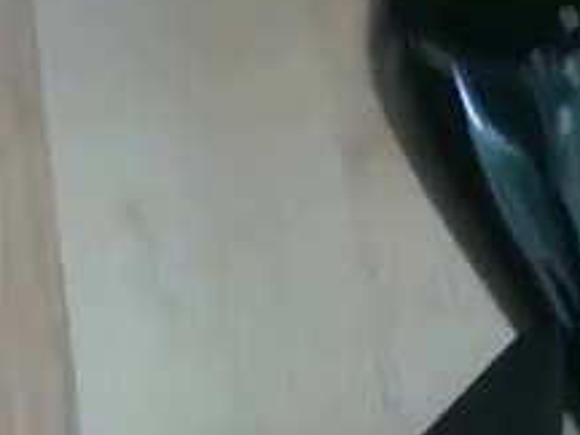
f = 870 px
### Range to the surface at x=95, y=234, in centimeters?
14.2 centimeters

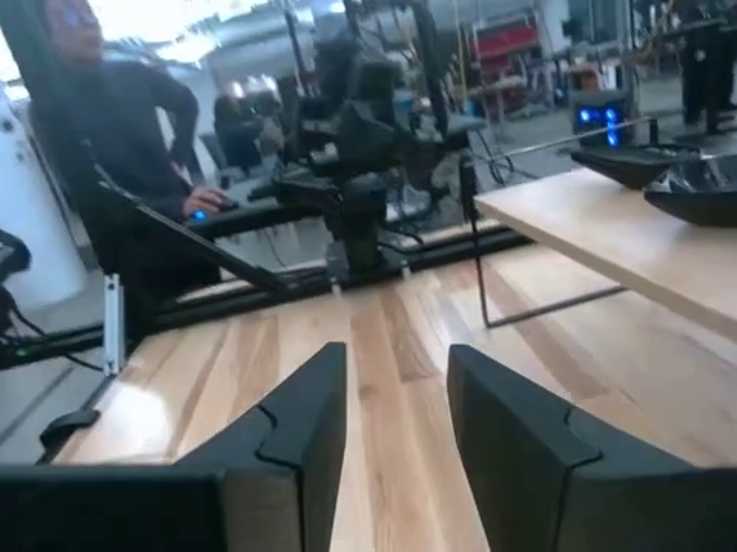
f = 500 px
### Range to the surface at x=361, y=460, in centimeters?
37.2 centimeters

